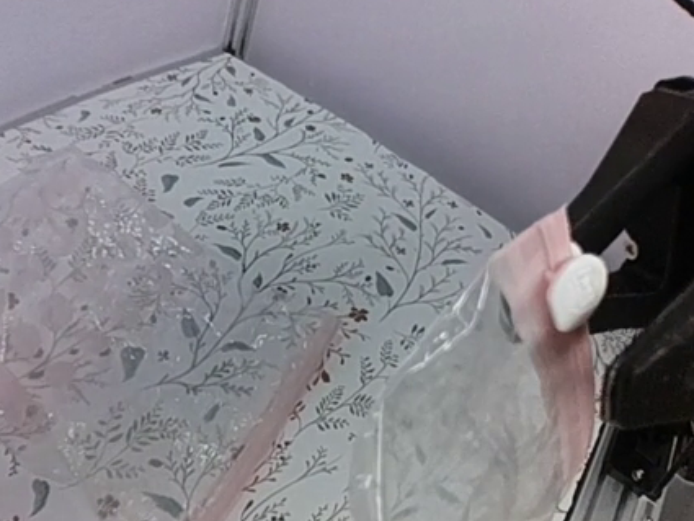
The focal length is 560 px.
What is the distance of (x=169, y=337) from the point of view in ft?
1.446

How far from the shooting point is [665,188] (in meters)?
0.128

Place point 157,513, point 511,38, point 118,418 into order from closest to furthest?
point 157,513 < point 118,418 < point 511,38

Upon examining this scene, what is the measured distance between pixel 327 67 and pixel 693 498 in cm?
73.2

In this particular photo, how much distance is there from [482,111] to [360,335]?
14.17 inches

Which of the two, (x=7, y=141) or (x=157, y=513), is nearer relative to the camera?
(x=157, y=513)

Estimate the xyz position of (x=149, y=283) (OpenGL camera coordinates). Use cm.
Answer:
(-17.5, -1.9, -47.3)

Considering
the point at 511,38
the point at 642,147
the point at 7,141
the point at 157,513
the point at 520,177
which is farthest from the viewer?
the point at 520,177

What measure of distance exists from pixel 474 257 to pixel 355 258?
0.146 meters

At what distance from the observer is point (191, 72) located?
29.40 inches

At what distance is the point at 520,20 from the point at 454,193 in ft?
0.768

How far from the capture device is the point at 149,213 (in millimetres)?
532

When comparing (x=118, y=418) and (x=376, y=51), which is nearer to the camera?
(x=118, y=418)

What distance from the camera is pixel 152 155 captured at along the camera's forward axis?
59.6 cm

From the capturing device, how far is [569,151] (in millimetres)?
639

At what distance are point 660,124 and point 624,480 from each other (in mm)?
439

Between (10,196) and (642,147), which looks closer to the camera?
(642,147)

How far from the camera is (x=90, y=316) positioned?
0.432 m

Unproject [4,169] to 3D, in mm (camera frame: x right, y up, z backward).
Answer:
(-370, 101, -520)

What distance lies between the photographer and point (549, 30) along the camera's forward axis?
58.7 centimetres

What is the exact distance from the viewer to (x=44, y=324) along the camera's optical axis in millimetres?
412

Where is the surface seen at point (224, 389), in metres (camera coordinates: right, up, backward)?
(-0.096, -0.100, -0.421)

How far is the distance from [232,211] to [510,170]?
362 millimetres
